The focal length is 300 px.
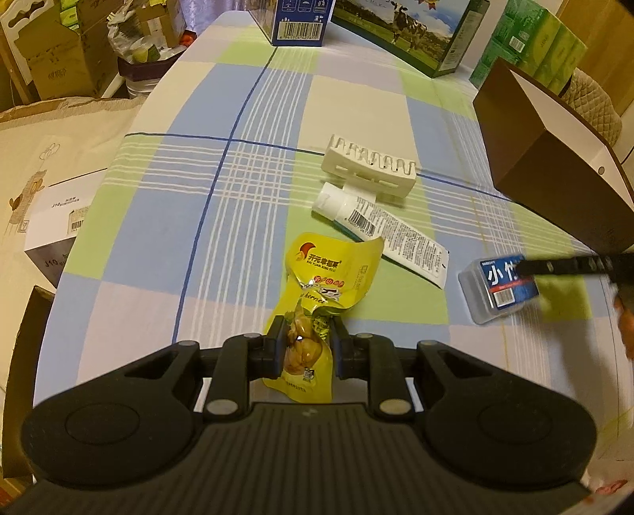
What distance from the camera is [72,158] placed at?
56.8 centimetres

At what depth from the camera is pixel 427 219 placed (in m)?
0.289

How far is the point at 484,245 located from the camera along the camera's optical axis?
0.946 ft

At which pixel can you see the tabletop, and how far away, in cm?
[245,166], 27.8 cm

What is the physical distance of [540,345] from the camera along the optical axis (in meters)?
0.238

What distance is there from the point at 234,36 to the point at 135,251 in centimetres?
43.1

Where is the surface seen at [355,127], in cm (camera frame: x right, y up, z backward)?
(5.6, 15.1, -33.7)

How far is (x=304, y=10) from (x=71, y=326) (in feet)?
1.697

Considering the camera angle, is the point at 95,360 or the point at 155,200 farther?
the point at 155,200

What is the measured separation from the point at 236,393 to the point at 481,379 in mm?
64

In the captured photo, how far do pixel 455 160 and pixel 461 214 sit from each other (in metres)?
0.094

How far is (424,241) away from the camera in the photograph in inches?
10.28

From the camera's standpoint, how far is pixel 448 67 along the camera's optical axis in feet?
1.550

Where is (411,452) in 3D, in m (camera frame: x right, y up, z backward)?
(0.020, -0.039, -0.045)

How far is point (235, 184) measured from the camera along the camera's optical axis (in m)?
0.266

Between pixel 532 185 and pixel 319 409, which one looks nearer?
pixel 319 409

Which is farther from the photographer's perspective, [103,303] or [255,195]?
[255,195]

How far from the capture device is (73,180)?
327mm
